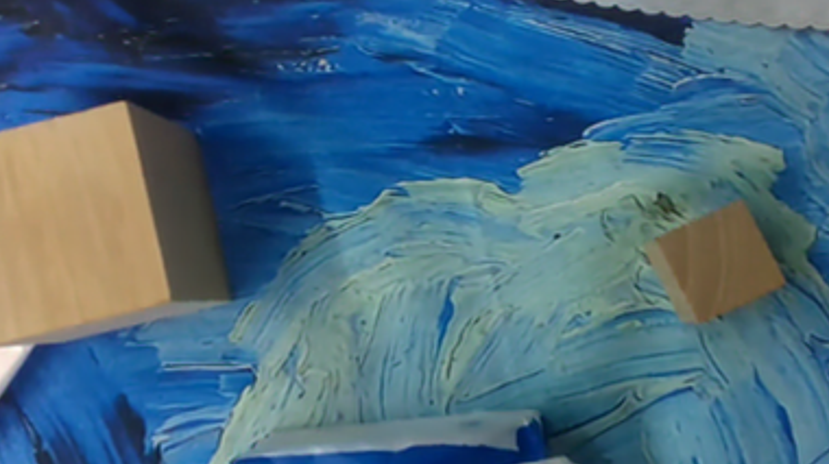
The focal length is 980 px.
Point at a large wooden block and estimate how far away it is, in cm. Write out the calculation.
Pixel: (77, 218)
Edge pixels: (58, 119), (105, 329)
Span in the image = sqrt((105 - 58)^2 + (329 - 119)^2) = 215 px
Physical span ≈ 6.2 cm
Distance from the camera = focal length * physical span / span in the image = 980 * 6.2 / 215 = 28.3 cm
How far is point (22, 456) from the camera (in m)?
0.336
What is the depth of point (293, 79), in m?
0.341
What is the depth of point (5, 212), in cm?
28.4
